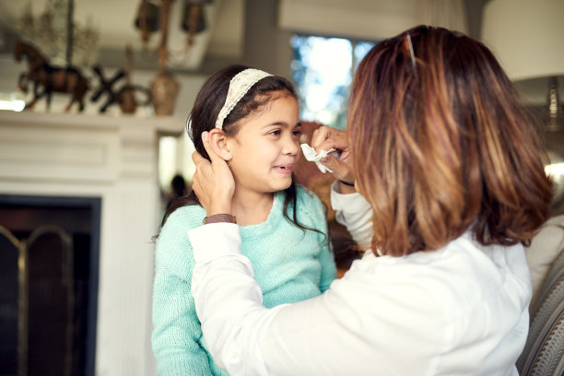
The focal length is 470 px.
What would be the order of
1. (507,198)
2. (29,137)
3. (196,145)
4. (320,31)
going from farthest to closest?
(320,31)
(29,137)
(196,145)
(507,198)

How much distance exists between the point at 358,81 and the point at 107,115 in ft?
5.71

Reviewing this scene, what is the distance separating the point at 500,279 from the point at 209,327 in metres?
0.45

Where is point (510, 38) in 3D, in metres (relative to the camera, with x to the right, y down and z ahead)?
(0.99, -0.65, 2.04)

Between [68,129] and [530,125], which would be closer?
[530,125]

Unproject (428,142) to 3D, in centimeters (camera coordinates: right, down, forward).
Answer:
(20, -6, 66)

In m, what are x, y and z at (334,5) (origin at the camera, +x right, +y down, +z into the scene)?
(0.33, -1.15, 2.99)

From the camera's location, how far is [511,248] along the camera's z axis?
759mm

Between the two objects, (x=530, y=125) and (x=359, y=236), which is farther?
(x=359, y=236)

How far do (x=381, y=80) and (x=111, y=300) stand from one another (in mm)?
1843

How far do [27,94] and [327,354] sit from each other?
222 centimetres

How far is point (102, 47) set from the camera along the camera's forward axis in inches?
102

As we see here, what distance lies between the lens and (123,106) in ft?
7.81

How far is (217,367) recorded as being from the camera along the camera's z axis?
1048 millimetres

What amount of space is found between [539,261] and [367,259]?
667mm

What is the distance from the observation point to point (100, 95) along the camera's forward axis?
2.43 meters

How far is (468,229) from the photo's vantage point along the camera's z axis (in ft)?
2.32

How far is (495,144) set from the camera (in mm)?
667

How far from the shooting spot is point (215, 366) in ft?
3.46

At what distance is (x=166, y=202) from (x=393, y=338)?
2067 mm

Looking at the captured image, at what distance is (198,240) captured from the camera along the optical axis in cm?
85

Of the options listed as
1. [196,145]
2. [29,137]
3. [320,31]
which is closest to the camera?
[196,145]

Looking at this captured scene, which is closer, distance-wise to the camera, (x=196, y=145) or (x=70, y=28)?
(x=196, y=145)
